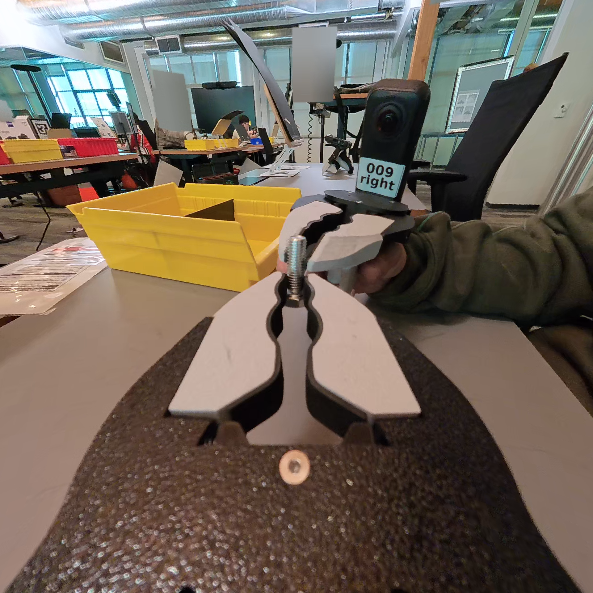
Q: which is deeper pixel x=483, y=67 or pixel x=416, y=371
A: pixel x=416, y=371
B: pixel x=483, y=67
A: B
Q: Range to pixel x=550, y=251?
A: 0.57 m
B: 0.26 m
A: B
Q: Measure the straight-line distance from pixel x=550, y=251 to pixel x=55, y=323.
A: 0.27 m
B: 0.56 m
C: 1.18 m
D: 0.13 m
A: B
